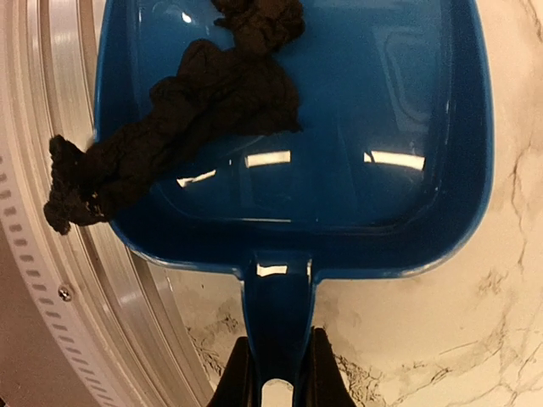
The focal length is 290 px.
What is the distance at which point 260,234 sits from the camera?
0.092 metres

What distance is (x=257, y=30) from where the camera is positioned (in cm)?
7.0

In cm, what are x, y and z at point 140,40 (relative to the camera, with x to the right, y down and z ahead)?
(-4.5, -5.9, 8.9)

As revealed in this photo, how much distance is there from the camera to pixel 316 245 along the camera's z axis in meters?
0.084

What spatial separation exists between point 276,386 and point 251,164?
11.8 centimetres

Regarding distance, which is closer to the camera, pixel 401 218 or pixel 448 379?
pixel 401 218

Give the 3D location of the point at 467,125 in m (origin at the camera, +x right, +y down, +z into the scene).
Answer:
(0.061, -0.023, 0.071)

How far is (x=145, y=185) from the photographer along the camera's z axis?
2.80 inches

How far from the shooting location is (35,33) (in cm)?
9.9

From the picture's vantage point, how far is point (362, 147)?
0.293 ft

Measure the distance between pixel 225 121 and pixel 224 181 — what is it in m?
0.023

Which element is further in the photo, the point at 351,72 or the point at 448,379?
the point at 448,379

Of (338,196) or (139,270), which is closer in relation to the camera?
(338,196)

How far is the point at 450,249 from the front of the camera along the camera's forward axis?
0.063 m

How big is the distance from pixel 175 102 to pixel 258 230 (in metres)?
0.047

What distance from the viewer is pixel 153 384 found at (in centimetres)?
15.5

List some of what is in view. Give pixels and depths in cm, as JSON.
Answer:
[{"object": "long black paper strip", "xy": [196, 94], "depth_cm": 7.5}, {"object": "metal rail", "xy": [34, 85], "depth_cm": 10.7}, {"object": "blue dustpan", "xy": [339, 127], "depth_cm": 8.9}]

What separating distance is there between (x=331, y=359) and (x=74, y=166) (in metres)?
0.090
